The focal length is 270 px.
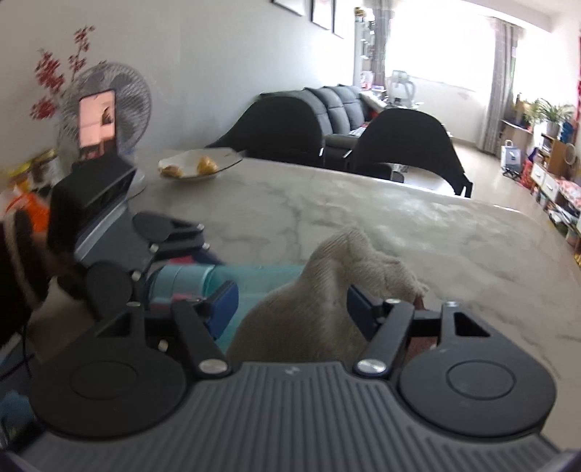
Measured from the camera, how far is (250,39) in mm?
1141

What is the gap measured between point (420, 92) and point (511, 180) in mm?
2033

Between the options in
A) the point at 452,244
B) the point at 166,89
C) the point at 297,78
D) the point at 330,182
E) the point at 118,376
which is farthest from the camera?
the point at 297,78

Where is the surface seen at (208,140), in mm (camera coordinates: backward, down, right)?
(-1130, -381, -376)

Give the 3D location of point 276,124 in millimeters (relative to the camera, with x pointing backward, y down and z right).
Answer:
(-1105, -434, -68)

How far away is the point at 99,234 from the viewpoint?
172mm

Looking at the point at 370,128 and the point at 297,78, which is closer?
the point at 370,128

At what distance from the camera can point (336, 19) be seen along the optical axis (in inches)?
84.05

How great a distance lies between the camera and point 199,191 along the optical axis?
455 mm

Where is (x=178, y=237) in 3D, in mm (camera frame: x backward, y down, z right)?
(-244, 12, -111)

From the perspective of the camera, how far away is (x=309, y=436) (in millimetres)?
39

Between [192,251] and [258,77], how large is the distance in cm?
137.8

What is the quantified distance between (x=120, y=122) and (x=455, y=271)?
22.10 inches

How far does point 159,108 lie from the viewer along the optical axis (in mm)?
816

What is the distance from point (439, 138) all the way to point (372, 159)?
0.305 metres

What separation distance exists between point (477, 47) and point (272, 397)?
4849mm

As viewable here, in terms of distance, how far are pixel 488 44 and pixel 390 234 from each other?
15.341 feet

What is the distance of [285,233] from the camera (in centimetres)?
34.6

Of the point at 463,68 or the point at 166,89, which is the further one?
the point at 463,68

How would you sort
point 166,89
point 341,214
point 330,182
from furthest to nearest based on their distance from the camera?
point 166,89 > point 330,182 > point 341,214

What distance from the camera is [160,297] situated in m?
0.171

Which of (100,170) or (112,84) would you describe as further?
(112,84)

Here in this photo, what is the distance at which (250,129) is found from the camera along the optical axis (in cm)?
113.3
